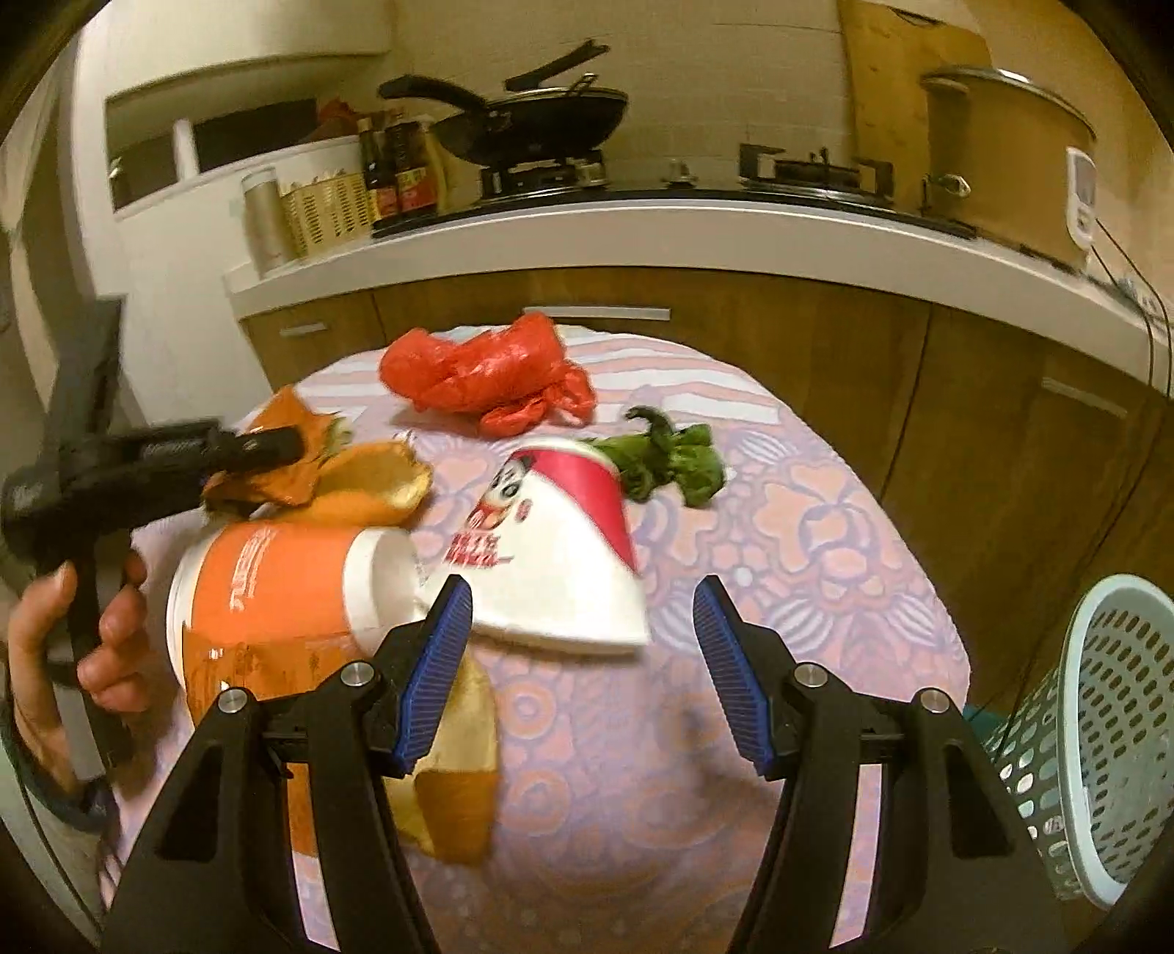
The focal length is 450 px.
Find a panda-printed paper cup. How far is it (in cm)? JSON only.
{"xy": [544, 555], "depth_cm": 15.5}
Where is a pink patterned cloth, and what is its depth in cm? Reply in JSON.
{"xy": [633, 823], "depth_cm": 10.7}
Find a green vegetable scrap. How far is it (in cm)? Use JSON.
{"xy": [662, 455], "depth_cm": 20.2}
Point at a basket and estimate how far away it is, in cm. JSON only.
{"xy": [328, 213], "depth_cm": 64.7}
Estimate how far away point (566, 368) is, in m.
0.27
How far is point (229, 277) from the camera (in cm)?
55.3
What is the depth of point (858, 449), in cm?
37.3
